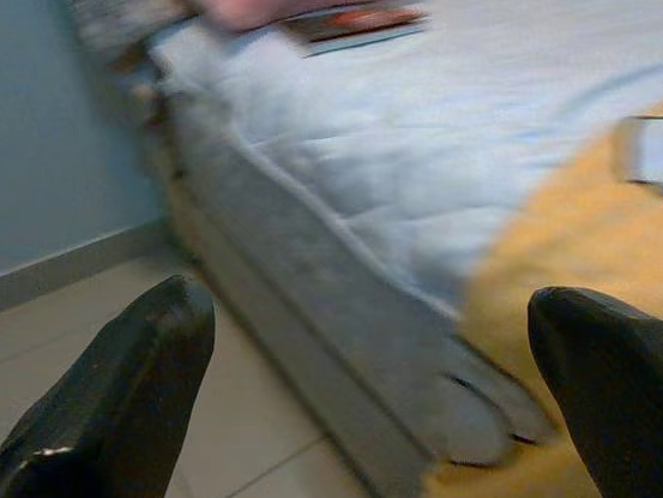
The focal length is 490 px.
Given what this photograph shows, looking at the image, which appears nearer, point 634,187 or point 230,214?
point 634,187

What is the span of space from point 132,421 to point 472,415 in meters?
0.38

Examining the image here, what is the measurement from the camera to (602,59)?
0.60 meters

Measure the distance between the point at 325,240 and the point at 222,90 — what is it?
0.33 metres

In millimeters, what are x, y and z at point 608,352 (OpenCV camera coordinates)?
(43, 16, 75)

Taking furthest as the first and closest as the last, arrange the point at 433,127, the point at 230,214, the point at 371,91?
the point at 230,214 → the point at 371,91 → the point at 433,127

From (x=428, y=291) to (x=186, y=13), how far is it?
2.477 ft

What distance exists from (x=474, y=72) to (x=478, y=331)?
1.175 ft

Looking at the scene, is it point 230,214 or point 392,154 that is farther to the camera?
point 230,214

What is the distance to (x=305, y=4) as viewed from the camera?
78.4 centimetres

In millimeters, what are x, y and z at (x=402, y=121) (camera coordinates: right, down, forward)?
(73, -130, 502)

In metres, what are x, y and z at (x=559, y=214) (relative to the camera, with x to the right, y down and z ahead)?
(0.165, -0.025, 0.351)

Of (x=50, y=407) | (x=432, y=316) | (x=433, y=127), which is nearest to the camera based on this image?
(x=50, y=407)

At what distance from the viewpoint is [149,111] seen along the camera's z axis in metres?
0.95

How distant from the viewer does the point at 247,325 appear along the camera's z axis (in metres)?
0.99

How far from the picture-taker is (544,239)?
1.117 feet

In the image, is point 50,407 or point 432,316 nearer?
point 50,407

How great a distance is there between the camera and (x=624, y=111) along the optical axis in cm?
47.4

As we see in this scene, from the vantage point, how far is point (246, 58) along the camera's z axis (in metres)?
0.73

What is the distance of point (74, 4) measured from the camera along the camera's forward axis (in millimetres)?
840

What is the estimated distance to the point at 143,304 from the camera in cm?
8.2

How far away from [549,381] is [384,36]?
694 millimetres

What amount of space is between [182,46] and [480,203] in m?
0.67
